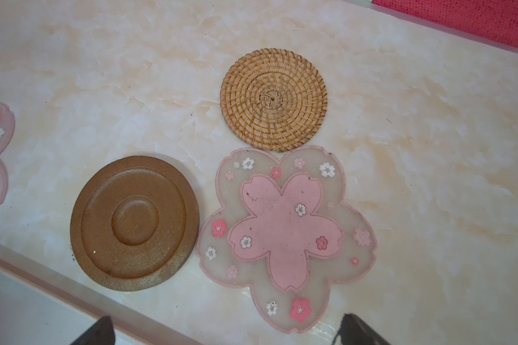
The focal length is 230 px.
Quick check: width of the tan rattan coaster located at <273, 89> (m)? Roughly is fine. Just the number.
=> 0.11
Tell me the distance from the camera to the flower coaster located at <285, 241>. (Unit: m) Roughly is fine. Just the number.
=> 0.21
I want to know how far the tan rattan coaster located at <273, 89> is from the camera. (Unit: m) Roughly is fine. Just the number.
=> 0.24
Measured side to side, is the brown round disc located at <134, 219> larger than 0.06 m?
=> yep
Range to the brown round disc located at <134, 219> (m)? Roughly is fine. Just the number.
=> 0.21
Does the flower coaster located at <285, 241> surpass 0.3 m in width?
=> nope
